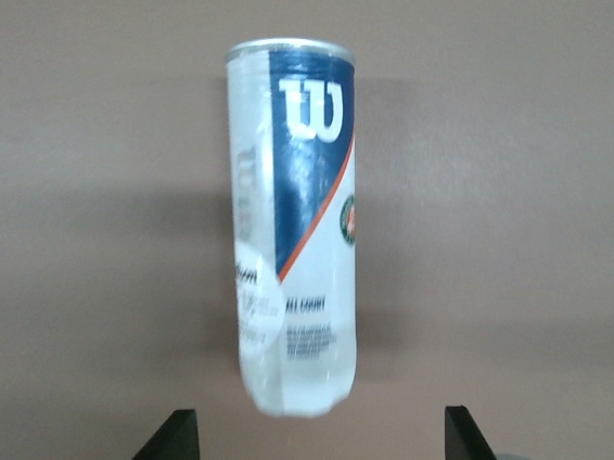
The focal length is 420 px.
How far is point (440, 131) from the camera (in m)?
0.283
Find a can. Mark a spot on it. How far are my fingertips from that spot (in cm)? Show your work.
Where the fingertips would meet: at (322, 414), depth: about 16.4 cm
Can: at (295, 228), depth: about 21.6 cm
Forward = object depth - fingertip depth = 21.6 - 16.4 = 5.2 cm
Right of the fingertips: about -1.7 cm
Down from the fingertips: about -7.7 cm
Total distance = sqrt(forward^2 + right^2 + down^2) = sqrt(5.2^2 + (-1.7)^2 + (-7.7)^2) = 9.4 cm
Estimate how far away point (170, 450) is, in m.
0.126
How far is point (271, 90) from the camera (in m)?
0.203
